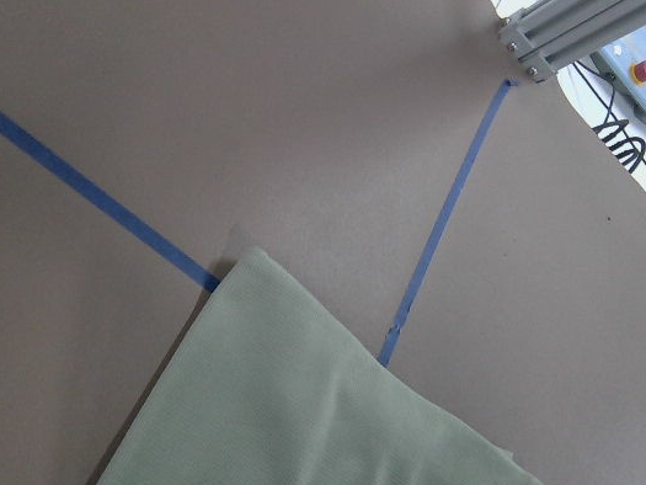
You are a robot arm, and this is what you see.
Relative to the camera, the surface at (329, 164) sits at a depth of 43.3 cm.
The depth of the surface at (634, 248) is 63.8 cm.
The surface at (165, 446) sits 32.5 cm from the camera.
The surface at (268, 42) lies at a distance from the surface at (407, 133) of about 13.8 cm.
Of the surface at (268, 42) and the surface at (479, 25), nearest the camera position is the surface at (268, 42).
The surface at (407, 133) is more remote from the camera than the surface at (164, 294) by 14.2 cm.
